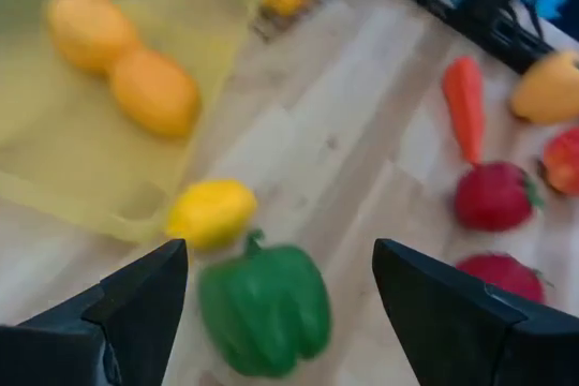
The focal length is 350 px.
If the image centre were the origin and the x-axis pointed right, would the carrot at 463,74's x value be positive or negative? positive
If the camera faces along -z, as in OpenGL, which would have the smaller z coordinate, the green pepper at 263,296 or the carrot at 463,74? the carrot
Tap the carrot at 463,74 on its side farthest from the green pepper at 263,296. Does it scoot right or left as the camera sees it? left
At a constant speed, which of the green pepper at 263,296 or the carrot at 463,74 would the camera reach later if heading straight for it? the carrot
